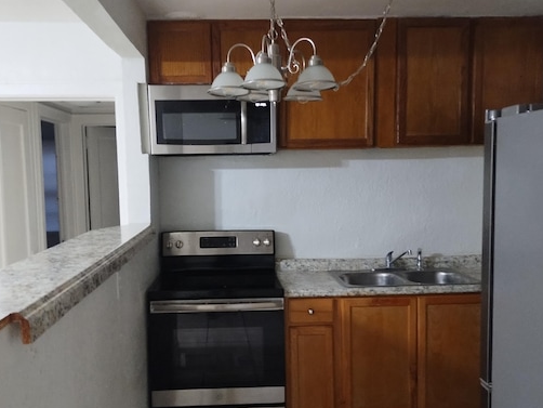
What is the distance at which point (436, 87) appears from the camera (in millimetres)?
2623

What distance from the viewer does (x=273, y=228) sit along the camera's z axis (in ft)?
9.47

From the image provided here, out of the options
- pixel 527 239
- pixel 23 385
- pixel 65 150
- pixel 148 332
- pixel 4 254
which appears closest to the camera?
pixel 23 385

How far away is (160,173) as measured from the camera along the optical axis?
9.19 ft

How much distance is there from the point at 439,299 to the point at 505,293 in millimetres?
951

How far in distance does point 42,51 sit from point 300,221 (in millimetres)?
1761

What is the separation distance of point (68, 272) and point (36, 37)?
189 cm

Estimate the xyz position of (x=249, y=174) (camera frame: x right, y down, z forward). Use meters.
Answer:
(-0.14, -0.18, 2.85)

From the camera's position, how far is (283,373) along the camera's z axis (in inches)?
91.3

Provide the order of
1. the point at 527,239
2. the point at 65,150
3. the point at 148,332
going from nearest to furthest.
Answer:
the point at 527,239 → the point at 148,332 → the point at 65,150

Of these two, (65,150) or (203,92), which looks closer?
(203,92)

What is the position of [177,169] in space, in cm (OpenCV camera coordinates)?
(-57, -21, 282)

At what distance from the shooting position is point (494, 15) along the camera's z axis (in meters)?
2.63

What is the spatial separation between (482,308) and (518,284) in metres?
0.24

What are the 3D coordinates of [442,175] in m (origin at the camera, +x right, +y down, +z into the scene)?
(1.05, -0.17, 2.93)

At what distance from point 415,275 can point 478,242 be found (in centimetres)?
48

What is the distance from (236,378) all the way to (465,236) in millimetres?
1664

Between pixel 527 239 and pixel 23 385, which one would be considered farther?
pixel 527 239

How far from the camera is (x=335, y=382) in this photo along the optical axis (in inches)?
95.3

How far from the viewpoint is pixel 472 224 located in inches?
116

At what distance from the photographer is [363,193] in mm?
2907

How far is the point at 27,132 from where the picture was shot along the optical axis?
311 centimetres

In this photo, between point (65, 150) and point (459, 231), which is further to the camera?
point (65, 150)
